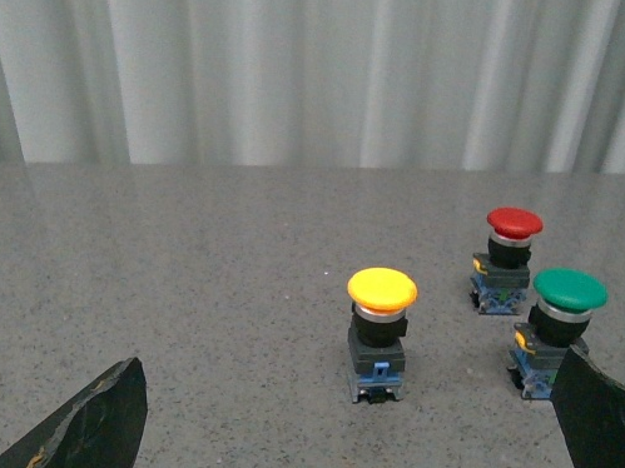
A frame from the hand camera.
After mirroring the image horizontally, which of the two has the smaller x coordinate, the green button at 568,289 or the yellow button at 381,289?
the green button
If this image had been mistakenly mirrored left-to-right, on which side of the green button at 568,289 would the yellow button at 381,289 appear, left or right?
right
